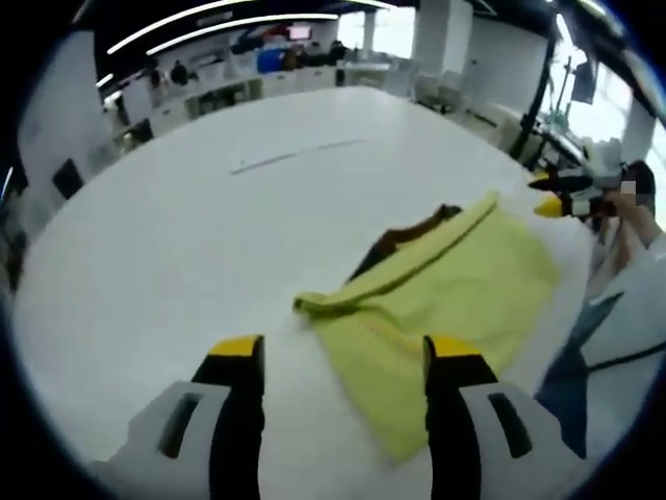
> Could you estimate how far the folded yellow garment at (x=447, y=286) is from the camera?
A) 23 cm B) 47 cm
A
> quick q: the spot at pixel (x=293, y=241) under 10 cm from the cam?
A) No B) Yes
A
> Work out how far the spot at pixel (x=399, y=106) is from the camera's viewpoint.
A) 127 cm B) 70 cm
B
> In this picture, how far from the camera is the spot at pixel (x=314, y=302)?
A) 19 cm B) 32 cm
A
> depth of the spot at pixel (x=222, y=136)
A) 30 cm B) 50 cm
B
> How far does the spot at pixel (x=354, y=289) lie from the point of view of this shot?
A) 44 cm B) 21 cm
B
